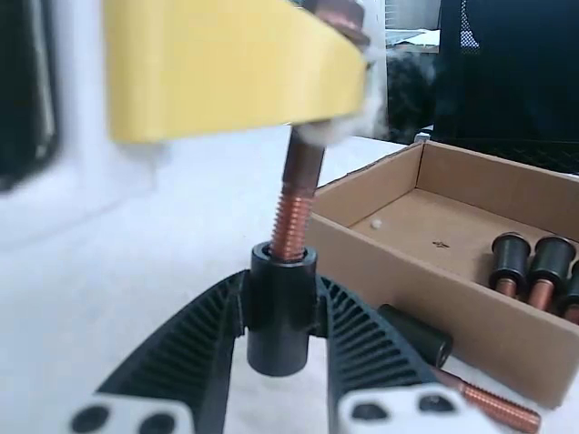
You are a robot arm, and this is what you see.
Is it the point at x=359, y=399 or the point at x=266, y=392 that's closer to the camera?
The point at x=359, y=399 and the point at x=266, y=392 differ in depth, and the closer of them is the point at x=359, y=399.
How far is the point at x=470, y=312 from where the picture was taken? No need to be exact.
Measured from the camera, the point at x=470, y=312 is 8in away.
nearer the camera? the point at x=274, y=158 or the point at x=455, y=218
Between the point at x=274, y=158 and the point at x=455, y=218, the one more in the foreground is the point at x=455, y=218.
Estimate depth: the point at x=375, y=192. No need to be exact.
The point at x=375, y=192 appears at a camera distance of 13in.
